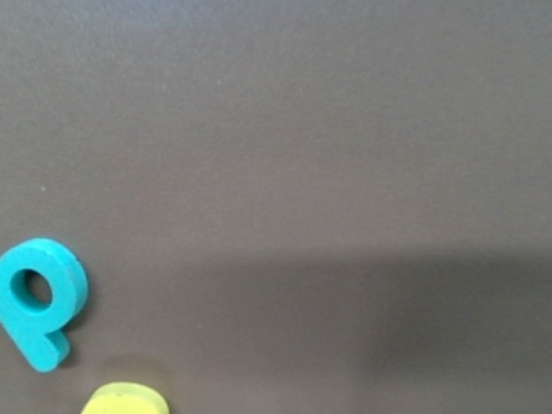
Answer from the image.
> Estimate the camera's range to the spot at <146, 102>. Reply in plain English.
Maybe 14.0 cm.
> Estimate the camera's range to the spot at <5, 361>. Reply in plain English.
Maybe 14.9 cm.
> Estimate the camera's range to the spot at <427, 187>. Reply in plain English.
Maybe 14.1 cm.
> Estimate the camera's range to the spot at <485, 87>. Reply in plain English.
Maybe 13.8 cm.
> Estimate the camera's range to the spot at <186, 161>. Reply in plain English.
Maybe 14.2 cm.
> Estimate the camera's range to the spot at <181, 405>. Reply in plain English.
Maybe 14.9 cm.
